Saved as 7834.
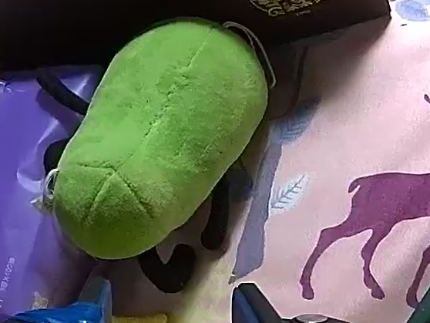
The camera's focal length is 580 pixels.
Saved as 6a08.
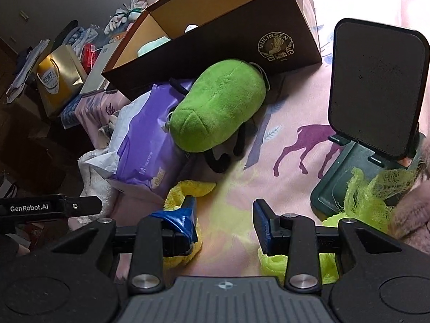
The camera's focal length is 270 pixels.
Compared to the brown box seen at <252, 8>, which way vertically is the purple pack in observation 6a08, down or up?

Down.

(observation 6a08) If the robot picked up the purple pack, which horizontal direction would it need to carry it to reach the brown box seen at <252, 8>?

Right.

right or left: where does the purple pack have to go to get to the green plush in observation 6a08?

Right.

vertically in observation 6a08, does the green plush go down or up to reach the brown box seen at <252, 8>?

Up.

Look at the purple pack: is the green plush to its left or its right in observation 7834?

Right.

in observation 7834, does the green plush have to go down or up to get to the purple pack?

Down.

